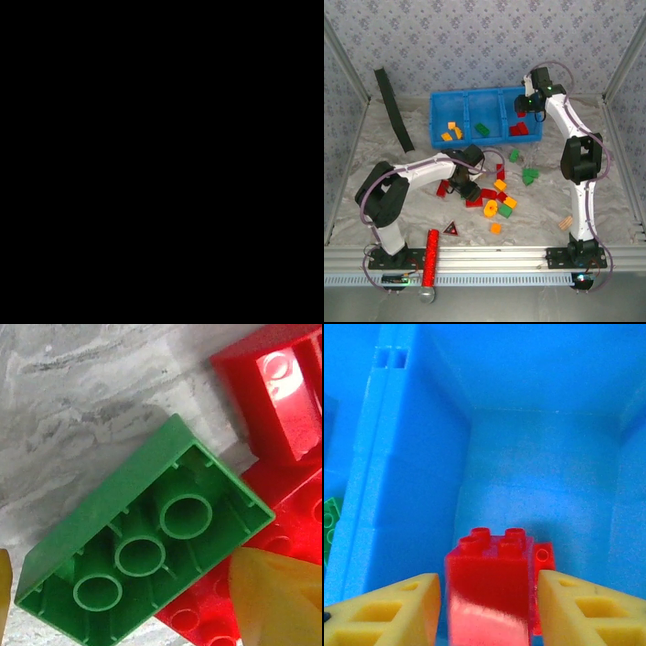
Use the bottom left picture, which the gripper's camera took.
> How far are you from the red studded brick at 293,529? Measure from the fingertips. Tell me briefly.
Around 0.051 m to the red studded brick at 293,529.
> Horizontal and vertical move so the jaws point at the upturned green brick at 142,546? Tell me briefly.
Move the gripper 0.006 m to the right and 0.002 m up.
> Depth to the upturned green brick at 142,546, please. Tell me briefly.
The upturned green brick at 142,546 sits about 0.097 m away.
